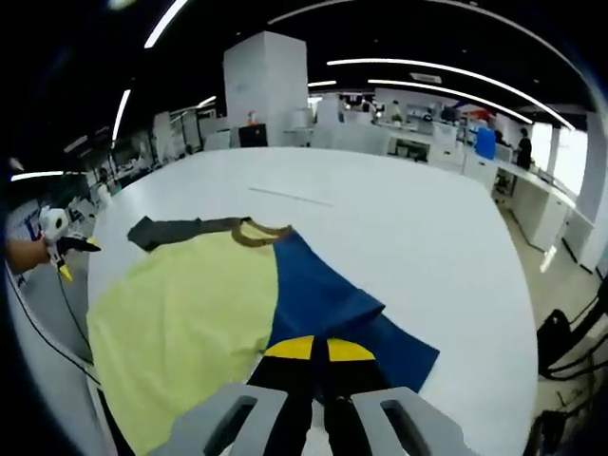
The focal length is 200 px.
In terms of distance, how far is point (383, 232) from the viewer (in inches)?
13.66

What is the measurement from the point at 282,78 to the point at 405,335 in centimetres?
362.0

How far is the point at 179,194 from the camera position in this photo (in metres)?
0.619

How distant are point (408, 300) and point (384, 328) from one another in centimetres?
5.8

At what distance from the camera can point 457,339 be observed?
0.162 m

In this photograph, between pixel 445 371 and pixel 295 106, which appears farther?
pixel 295 106

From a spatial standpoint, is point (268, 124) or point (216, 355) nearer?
point (216, 355)

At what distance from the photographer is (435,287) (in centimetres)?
23.5

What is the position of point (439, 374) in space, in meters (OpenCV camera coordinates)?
(0.123, 0.129, 0.135)

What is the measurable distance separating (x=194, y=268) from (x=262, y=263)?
0.375ft

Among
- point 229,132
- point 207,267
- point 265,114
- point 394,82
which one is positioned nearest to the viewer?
point 207,267

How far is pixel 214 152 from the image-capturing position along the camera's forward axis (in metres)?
1.296

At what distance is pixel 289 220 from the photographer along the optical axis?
0.401 meters

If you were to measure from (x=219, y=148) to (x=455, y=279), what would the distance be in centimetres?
191.1

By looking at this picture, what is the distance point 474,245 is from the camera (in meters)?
0.295

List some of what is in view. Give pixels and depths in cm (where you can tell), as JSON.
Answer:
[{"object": "tan ribbed collar", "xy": [252, 233], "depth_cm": 35.9}, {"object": "blue sleeve", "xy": [333, 308]}]

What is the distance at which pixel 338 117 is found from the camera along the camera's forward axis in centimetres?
212.6

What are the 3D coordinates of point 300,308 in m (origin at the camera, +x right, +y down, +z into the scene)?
(-0.013, 0.075, 0.219)
